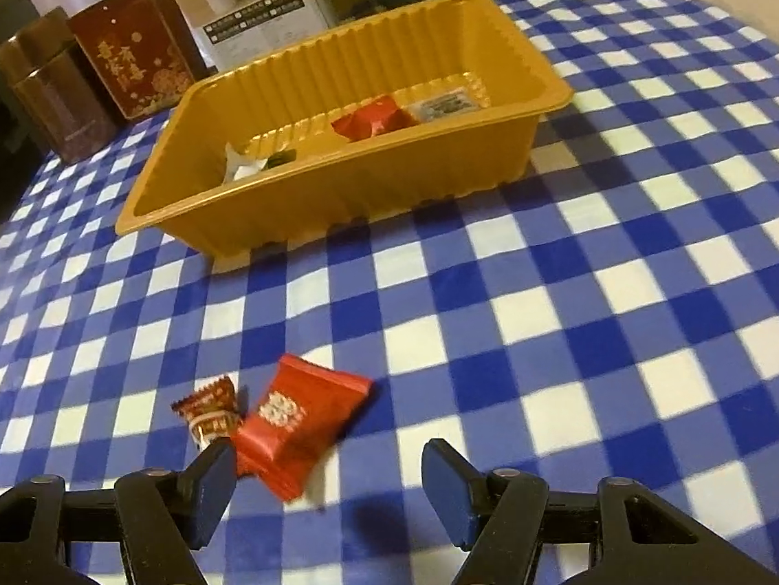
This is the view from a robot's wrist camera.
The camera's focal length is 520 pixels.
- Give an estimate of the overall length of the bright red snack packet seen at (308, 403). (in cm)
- 6 centimeters
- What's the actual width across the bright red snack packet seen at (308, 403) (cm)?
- 4 centimeters
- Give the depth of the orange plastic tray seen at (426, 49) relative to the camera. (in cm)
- 37 centimeters
